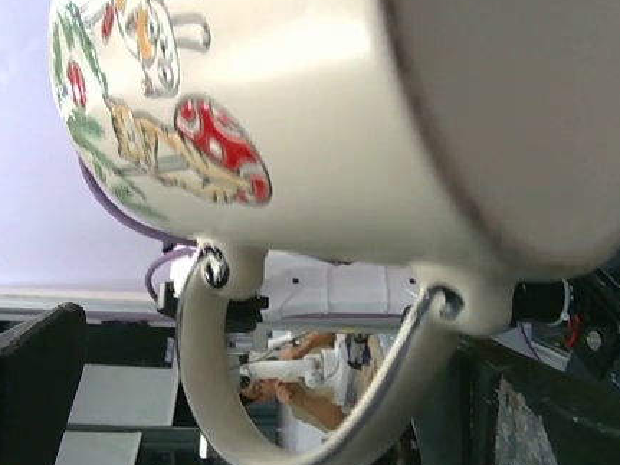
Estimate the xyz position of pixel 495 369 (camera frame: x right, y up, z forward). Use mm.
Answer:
(30, -22, 94)

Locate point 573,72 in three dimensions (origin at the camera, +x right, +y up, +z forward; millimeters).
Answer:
(42, 25, 93)

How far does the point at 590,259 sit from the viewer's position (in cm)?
10.0

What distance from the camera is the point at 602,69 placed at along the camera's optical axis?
0.098m

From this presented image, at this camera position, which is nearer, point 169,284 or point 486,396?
point 486,396

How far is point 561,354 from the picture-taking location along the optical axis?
0.642 m

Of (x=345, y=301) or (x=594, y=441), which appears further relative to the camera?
(x=345, y=301)

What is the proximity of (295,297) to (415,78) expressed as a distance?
0.525 meters

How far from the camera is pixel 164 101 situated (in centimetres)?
10.2

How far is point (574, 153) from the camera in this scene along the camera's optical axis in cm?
9.5

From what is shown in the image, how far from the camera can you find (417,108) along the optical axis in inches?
2.98

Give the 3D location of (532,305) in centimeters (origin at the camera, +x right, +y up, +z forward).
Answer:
(23.7, -7.9, 61.5)

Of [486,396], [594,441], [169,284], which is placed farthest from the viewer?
[169,284]

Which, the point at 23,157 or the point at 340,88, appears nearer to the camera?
the point at 340,88

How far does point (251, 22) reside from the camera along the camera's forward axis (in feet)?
0.276

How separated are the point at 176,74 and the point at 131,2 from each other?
0.016 metres

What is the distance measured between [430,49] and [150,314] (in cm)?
90.9

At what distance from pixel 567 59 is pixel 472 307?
0.138 ft

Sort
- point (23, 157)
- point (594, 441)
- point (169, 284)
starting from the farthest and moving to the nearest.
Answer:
point (23, 157) > point (169, 284) > point (594, 441)

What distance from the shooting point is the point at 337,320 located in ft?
2.028

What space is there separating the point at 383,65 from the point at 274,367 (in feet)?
5.301

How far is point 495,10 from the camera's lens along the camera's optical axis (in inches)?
3.20

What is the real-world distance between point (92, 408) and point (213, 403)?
3483 mm
